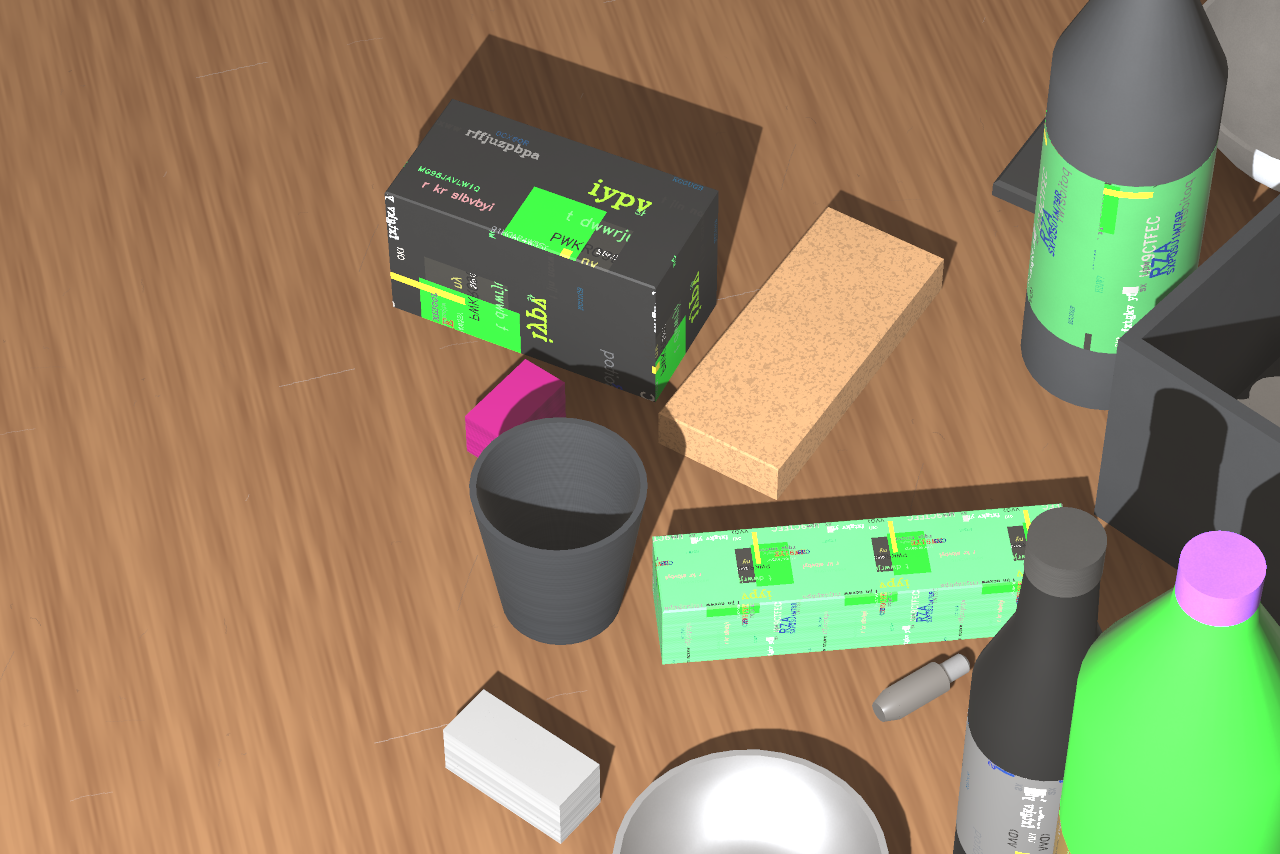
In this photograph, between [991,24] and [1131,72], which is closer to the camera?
[1131,72]

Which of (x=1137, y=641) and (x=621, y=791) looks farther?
(x=621, y=791)

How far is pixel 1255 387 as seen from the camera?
1713mm

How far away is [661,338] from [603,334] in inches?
1.08

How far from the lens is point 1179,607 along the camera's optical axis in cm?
136.4

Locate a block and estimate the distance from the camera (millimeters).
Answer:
(514, 405), 1777 millimeters

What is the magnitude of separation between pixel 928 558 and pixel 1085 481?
0.374 feet

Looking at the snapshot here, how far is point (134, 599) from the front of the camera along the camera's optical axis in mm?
1737

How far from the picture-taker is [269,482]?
1.780 m

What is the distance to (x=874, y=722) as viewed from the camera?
1.693 m

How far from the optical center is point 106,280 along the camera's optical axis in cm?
186.0

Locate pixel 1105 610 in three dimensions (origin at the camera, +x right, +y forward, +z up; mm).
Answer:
(206, 1732, -81)

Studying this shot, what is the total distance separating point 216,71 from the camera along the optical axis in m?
1.950

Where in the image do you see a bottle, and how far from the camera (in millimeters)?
(1030, 692), 1506 millimeters

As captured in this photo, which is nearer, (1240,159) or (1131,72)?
(1131,72)

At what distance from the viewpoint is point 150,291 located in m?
1.855

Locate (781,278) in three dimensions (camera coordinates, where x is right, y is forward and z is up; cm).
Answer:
(6.6, 182.9, 6.9)

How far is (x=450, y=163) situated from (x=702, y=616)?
257mm

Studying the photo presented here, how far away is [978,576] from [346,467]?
0.980 ft
